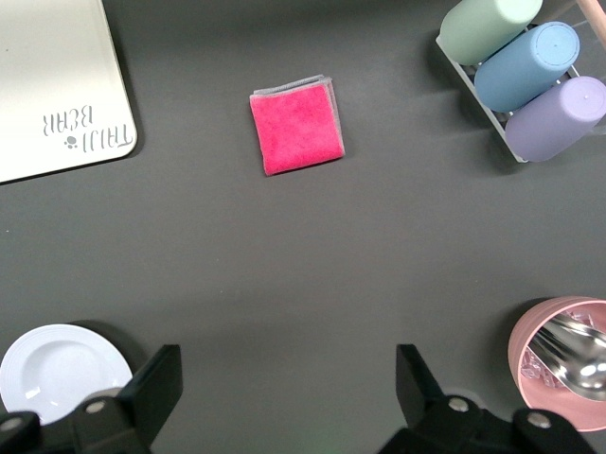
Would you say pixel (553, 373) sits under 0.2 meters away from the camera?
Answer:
No.
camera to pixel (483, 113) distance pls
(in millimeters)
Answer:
~542 millimeters.
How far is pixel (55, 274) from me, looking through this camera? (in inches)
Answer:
~23.5 inches.
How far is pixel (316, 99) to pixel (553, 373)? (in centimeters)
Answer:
~55.1 centimeters.
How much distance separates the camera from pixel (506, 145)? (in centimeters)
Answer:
~54.8 centimeters.
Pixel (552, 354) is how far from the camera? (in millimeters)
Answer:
~558 millimeters.
